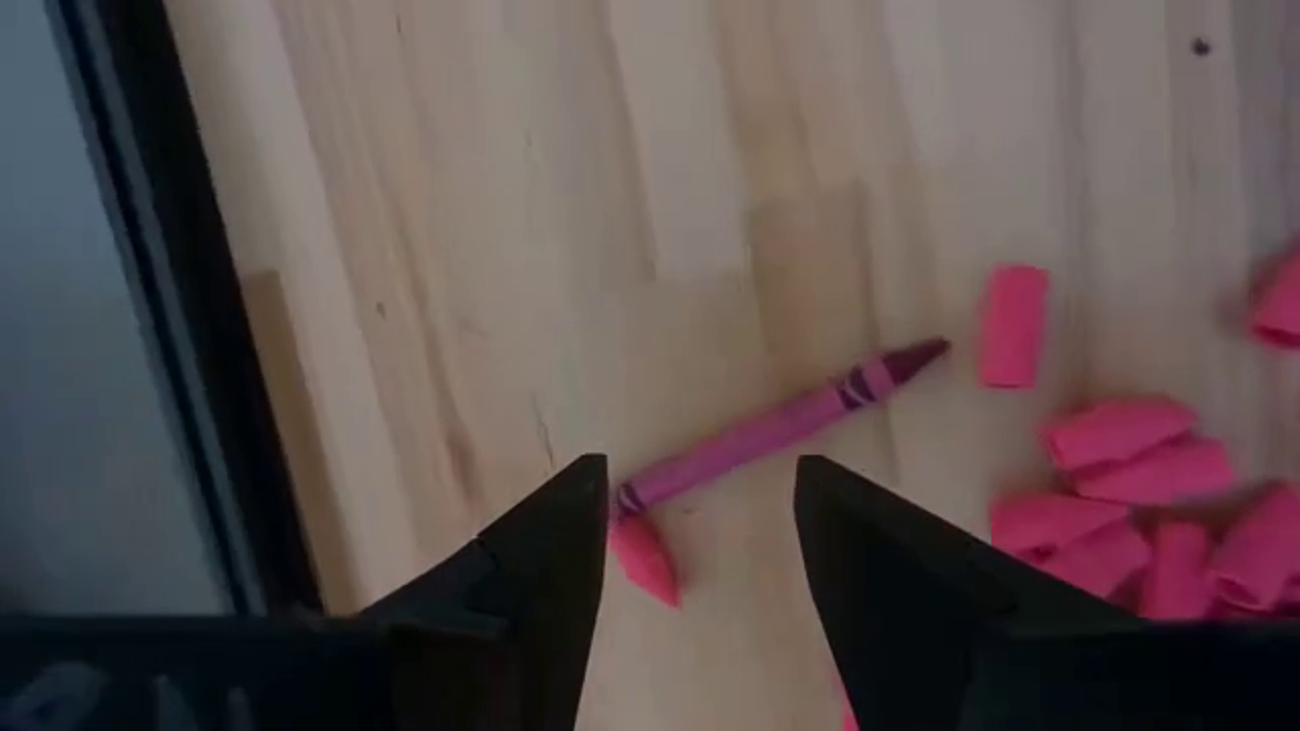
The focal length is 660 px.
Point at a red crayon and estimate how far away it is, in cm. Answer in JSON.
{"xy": [860, 388], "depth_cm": 14.3}
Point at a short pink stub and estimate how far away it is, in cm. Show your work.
Location: (1012, 325)
Endpoints: (1006, 386), (1021, 265)
Size in pixels = √((1021 − 1006)² + (386 − 265)²) = 122 px
Actual size ≈ 2.4 cm
Distance from the camera = focal length × actual size / size in pixels = 660 × 2.4 / 122 = 13.0 cm
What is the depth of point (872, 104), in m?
0.135
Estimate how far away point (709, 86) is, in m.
0.145
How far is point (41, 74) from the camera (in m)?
0.202
